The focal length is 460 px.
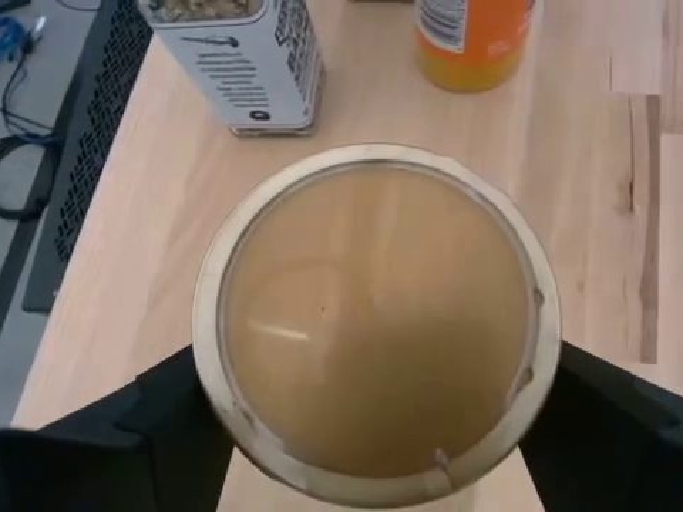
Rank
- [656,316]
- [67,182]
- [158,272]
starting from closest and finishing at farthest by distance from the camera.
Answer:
[158,272], [656,316], [67,182]

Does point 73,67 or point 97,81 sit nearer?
point 97,81

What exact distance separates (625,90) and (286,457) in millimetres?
389

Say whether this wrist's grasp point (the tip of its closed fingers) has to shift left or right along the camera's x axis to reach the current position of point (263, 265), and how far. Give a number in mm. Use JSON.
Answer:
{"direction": "left", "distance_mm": 21}

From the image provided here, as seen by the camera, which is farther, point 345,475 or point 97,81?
point 97,81

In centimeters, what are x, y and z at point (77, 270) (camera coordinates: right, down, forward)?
(-12.4, 0.7, 21.3)

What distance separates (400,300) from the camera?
7.9 centimetres

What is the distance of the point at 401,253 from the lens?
0.081 meters

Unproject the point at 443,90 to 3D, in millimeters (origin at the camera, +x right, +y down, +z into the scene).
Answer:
(45, -74, 208)

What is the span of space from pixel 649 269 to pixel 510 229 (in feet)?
0.949

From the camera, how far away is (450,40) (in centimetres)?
18.0

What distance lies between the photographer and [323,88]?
8.55 inches

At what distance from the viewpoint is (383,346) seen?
76mm

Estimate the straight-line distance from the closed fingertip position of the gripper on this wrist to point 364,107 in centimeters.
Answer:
13.5

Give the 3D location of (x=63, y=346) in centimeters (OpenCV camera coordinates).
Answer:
(-12.6, 4.1, 20.4)

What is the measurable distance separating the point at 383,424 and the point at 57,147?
162.6 cm

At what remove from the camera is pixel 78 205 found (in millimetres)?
621

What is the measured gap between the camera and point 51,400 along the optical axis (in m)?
0.198

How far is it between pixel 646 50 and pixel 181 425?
0.426m

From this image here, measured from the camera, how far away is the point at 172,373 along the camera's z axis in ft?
0.244

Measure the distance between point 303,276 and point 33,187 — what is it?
1601 millimetres

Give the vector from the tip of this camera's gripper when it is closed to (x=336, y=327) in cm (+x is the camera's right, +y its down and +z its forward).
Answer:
(-0.9, -0.8, -3.3)

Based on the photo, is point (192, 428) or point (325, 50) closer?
point (192, 428)

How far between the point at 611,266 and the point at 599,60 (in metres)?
0.165

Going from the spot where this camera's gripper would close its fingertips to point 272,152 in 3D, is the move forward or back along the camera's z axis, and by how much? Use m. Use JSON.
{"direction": "forward", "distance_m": 0.104}

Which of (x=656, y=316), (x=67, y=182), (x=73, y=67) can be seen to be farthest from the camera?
(x=73, y=67)

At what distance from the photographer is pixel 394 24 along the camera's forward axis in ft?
0.729
